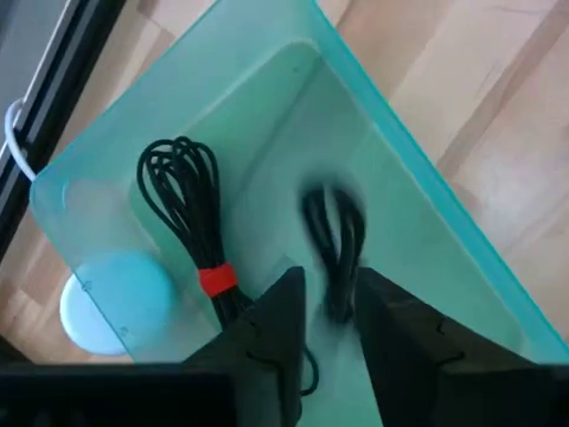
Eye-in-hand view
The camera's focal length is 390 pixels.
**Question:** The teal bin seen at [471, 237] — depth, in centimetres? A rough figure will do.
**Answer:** approx. 23 cm

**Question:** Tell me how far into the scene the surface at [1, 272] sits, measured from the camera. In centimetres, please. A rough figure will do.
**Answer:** approx. 33 cm

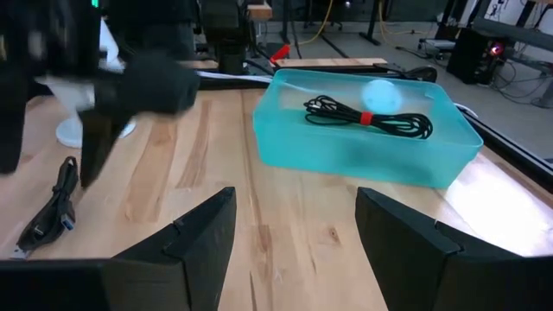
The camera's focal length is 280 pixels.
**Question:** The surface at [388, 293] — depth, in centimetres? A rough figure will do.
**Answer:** approx. 8 cm

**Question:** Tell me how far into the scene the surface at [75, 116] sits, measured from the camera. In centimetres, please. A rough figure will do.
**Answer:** approx. 37 cm

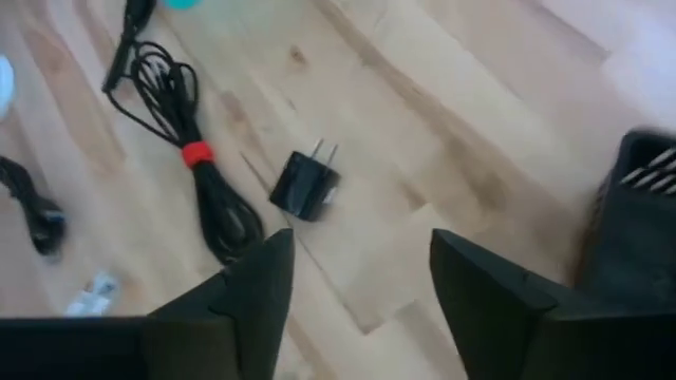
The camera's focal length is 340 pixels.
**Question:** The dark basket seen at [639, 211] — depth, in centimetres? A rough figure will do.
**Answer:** approx. 19 cm

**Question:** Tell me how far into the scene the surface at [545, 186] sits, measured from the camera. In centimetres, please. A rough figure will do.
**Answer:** approx. 21 cm

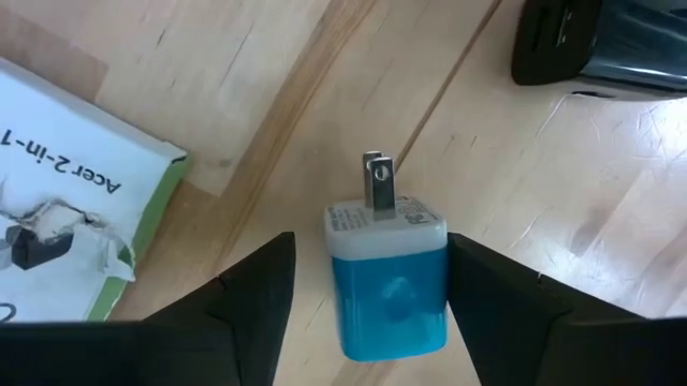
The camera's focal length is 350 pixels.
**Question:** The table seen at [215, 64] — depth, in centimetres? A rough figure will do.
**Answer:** approx. 10 cm

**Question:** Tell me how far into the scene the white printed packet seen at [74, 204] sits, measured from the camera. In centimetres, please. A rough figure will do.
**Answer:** approx. 9 cm

